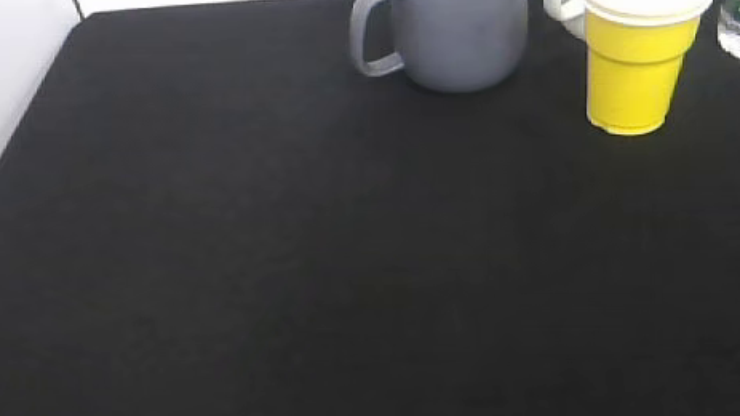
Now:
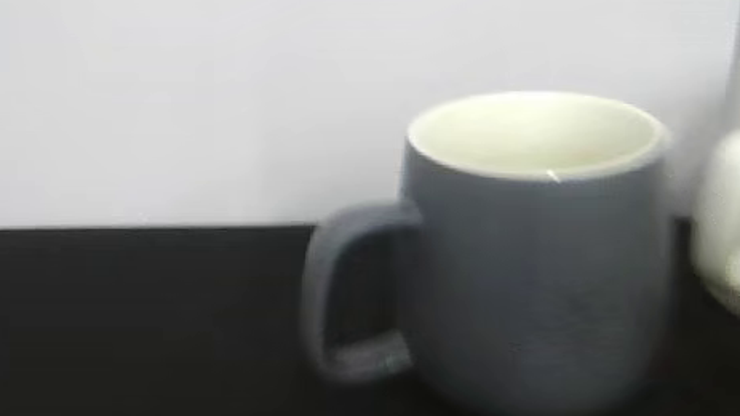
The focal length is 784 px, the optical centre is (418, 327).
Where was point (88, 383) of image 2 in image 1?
[238, 90]
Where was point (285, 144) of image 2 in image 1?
out of view
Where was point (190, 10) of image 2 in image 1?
out of view
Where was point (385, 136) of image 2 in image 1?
out of view
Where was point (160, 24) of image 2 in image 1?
out of view
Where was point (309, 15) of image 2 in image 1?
out of view
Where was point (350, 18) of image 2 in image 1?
out of view
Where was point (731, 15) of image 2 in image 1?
out of view
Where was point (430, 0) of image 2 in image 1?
out of view
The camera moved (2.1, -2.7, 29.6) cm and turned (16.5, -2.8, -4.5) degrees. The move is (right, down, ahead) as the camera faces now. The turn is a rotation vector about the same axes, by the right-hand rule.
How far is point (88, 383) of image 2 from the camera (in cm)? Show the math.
Same point in image 1: (238, 90)
Lens distortion: small
With the camera's turn undone = (238, 90) rotated by (-16.5, 2.8, 4.5) degrees = (295, 312)
Shift in x = 295 − 88 = 207 px
Pixels from centre = 295 − 418 = -123 px
Depth = (focal length × move right − pixels from centre × move ahead) / shift = (784 × 2.1 − (-123) × 29.6) / 207 = (1646.4 − (-3640.8)) / 207 = 5287.2 / 207 = 25.5 cm
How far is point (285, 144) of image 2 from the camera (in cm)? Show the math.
Same point in image 1: out of view, so can't triangulate
Depth ≈ 34.8 cm
